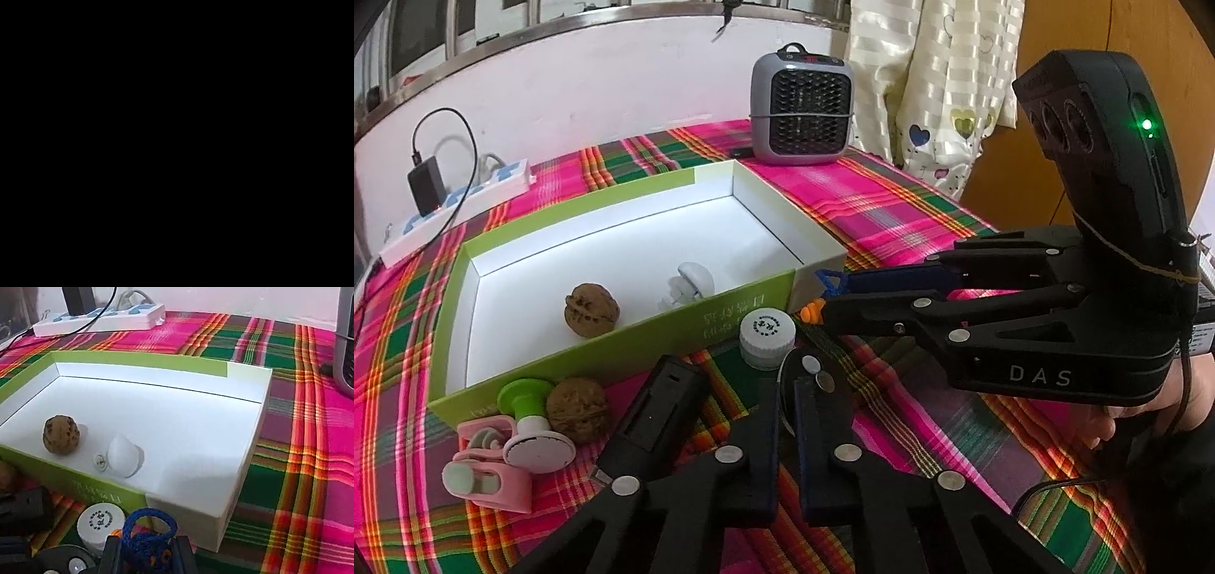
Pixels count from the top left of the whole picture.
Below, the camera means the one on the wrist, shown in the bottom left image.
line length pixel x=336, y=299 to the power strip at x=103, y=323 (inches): 15
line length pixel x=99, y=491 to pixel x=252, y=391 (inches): 6
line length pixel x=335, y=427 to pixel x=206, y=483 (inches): 5
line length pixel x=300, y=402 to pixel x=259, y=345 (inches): 6
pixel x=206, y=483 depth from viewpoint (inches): 7
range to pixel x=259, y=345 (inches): 14
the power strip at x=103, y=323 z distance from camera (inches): 18
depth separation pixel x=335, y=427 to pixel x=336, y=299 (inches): 7
